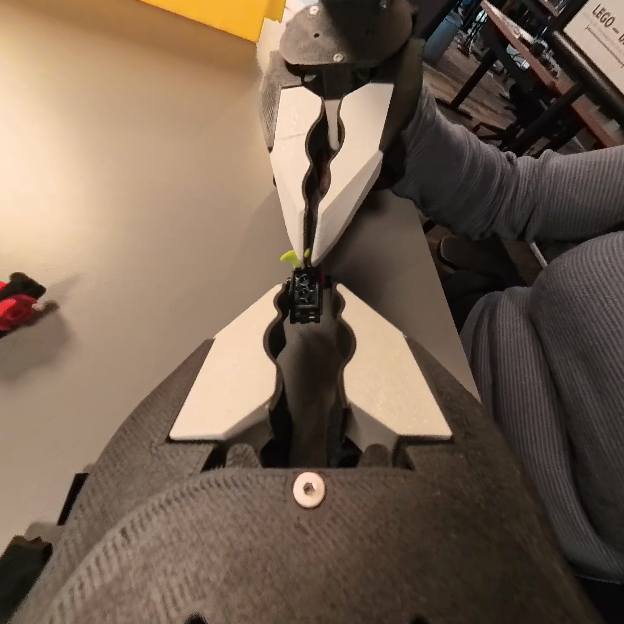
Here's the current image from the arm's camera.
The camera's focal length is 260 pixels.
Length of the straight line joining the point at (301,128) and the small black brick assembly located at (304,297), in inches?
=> approx. 3.6 in
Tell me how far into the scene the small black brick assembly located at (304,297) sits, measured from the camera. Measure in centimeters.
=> approx. 13.7 cm
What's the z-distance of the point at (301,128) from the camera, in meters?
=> approx. 0.140 m
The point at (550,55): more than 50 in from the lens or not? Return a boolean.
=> true
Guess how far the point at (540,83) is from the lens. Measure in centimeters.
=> approx. 185.7 cm
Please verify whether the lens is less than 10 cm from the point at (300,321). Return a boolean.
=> false
